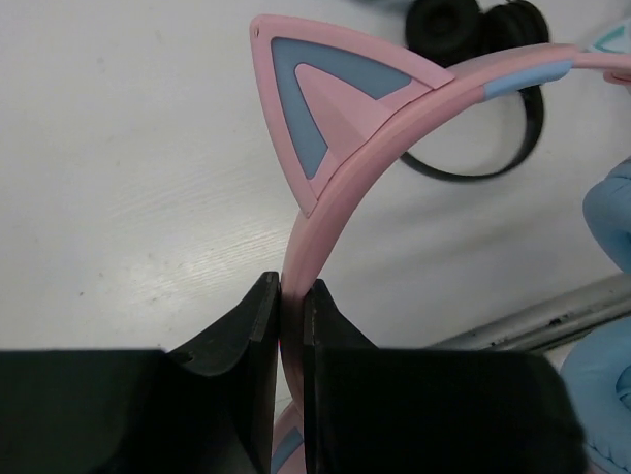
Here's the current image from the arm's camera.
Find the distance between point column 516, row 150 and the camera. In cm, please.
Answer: 40cm
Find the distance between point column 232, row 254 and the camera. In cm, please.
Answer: 39cm
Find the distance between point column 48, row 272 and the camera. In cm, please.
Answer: 38cm
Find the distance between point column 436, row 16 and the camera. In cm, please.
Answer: 37cm
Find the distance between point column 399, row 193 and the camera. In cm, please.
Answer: 40cm
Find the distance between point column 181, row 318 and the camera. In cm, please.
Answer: 38cm
